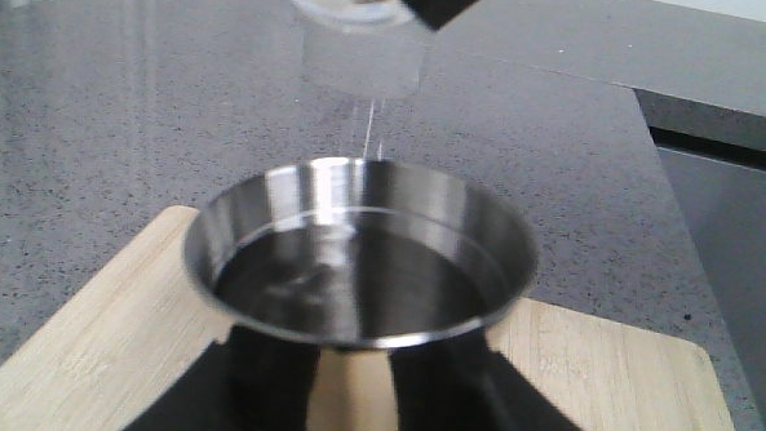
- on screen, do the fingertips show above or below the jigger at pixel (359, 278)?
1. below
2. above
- 1
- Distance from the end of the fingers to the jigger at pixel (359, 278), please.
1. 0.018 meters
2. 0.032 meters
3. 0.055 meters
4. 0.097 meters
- 1
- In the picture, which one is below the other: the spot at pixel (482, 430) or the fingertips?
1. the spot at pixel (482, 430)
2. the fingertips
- 1
